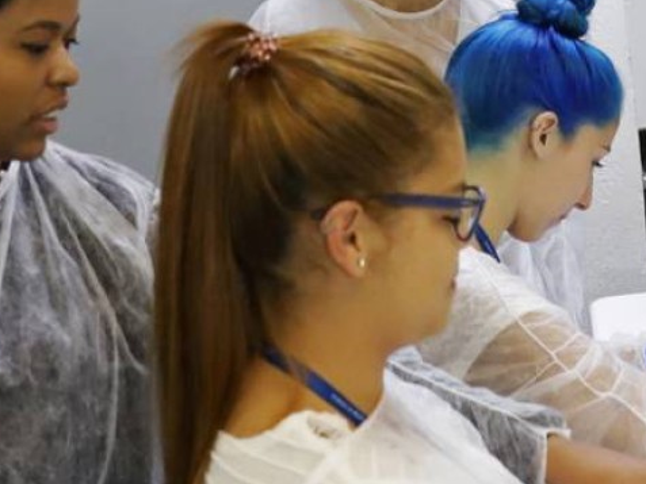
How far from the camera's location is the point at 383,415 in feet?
4.46

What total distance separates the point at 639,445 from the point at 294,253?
0.72 metres

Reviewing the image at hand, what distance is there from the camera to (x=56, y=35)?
5.20 feet

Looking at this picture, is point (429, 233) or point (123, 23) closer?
point (429, 233)

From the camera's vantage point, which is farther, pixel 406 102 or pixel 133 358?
pixel 133 358

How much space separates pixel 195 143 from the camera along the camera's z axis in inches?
52.0

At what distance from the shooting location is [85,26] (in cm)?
346

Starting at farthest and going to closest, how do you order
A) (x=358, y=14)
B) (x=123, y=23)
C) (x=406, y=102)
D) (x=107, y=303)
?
(x=123, y=23)
(x=358, y=14)
(x=107, y=303)
(x=406, y=102)

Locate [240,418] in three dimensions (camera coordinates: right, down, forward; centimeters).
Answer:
(-6, 12, 133)

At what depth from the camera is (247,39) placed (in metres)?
1.32

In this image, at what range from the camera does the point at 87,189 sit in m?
1.71

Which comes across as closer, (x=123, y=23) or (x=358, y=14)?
(x=358, y=14)

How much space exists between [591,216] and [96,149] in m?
0.90

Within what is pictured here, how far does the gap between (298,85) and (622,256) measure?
7.11ft

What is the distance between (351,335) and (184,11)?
2199 mm

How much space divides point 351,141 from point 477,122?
770mm

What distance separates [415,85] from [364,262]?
0.41ft

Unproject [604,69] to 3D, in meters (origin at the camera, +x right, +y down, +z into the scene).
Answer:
(0.30, -0.19, 2.06)

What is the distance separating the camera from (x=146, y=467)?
1703 millimetres

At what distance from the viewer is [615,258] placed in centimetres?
339

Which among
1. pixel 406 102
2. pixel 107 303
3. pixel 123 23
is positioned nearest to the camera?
pixel 406 102

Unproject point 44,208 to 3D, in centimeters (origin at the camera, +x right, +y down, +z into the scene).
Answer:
(-24, -3, 168)

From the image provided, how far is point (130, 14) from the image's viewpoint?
3.46m
